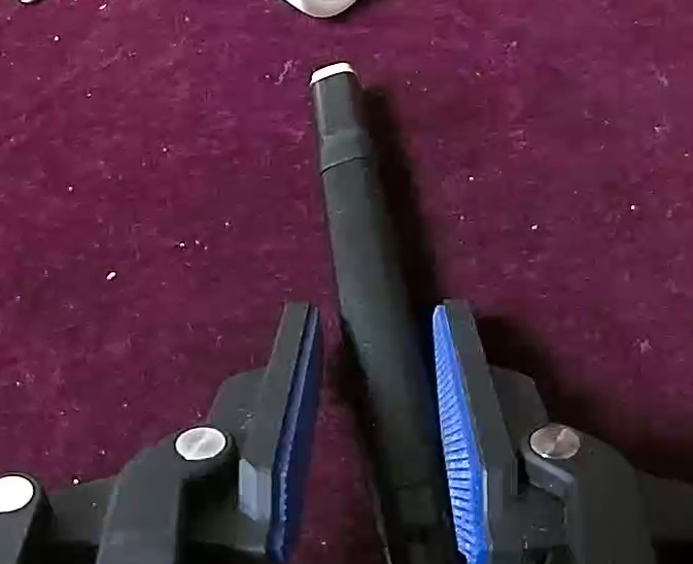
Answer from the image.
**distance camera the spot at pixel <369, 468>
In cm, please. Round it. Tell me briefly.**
Its depth is about 12 cm.

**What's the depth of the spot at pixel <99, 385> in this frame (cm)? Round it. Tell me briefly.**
15 cm or so.

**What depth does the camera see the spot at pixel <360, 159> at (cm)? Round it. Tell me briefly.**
It's roughly 14 cm from the lens.

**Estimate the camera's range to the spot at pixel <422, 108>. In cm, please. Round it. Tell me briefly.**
Approximately 16 cm.

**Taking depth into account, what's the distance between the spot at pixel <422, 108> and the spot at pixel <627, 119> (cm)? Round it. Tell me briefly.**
My estimate is 5 cm.

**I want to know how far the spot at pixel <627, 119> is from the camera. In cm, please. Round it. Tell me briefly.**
Maybe 14 cm.

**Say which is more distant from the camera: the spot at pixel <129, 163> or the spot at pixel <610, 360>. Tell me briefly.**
The more distant is the spot at pixel <129, 163>.

